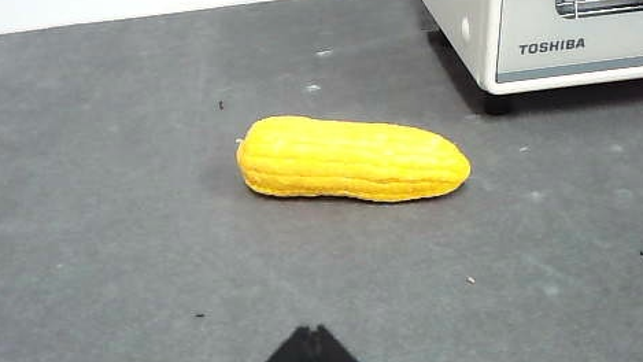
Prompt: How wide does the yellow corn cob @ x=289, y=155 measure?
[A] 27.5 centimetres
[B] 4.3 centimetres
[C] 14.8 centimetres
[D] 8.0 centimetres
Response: B

